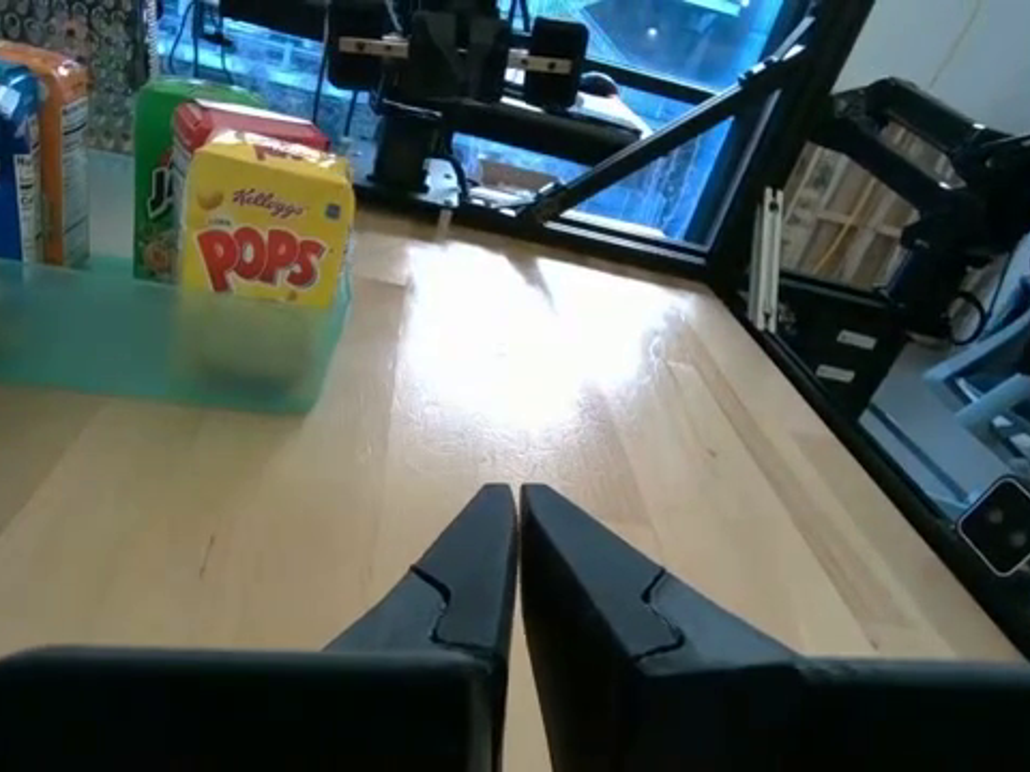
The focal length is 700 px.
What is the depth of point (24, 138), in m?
0.319
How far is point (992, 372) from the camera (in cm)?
169.5
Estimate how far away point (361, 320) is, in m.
0.479
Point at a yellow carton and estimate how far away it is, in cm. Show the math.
Location: (265, 191)
Edges: (183, 204), (348, 234)
Span in pixels = sqrt((348 - 183)^2 + (234 - 204)^2) = 168 px
Actual span: about 7.6 cm
Depth = focal length * actual span / span in pixels = 700 * 7.6 / 168 = 31.7 cm
